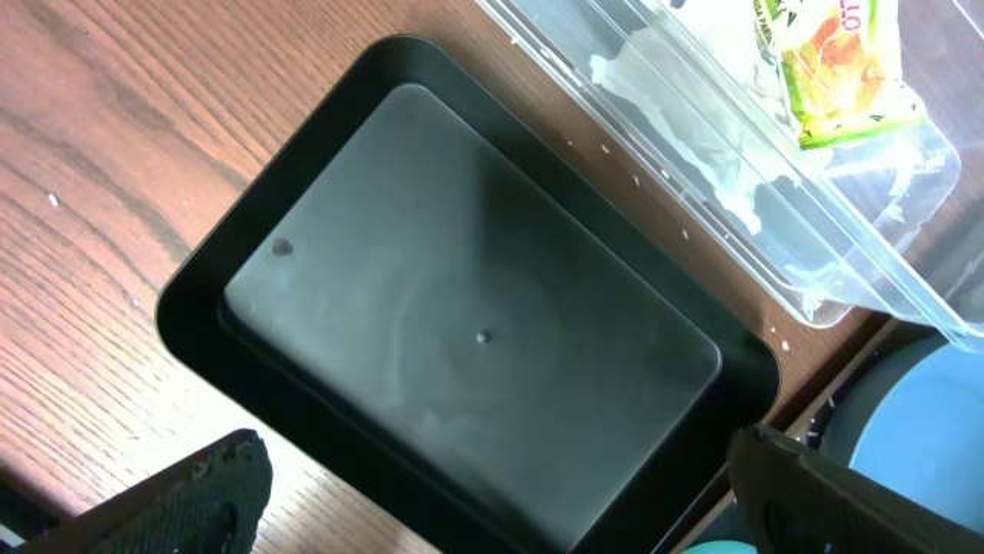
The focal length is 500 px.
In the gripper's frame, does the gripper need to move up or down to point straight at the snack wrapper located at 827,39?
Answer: Up.
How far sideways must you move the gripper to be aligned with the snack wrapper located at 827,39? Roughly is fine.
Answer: Right 0.16m.
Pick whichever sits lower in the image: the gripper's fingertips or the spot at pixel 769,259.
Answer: The gripper's fingertips.
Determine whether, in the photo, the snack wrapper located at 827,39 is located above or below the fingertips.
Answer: Above.
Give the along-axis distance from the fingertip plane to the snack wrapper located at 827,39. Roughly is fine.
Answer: Roughly 0.19m.
